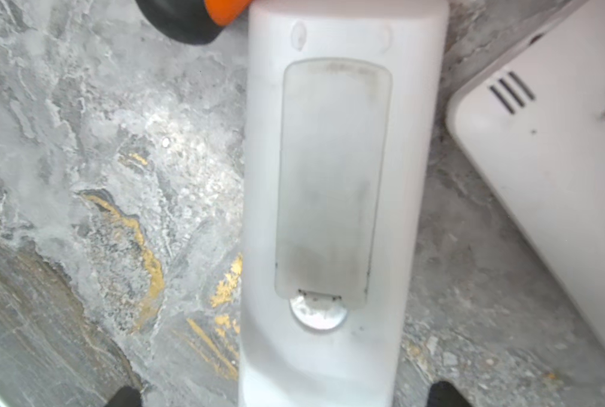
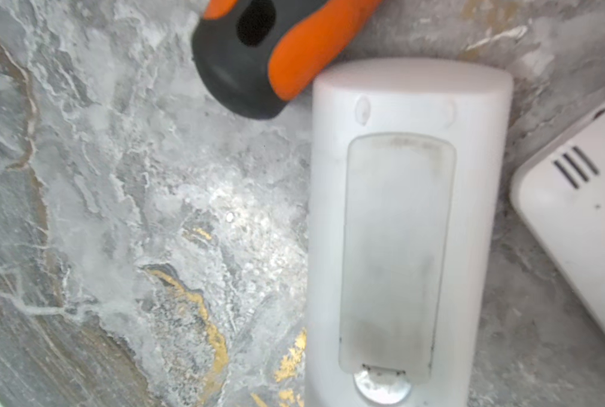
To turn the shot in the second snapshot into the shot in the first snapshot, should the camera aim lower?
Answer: yes
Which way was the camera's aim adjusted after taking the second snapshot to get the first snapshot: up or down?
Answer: down
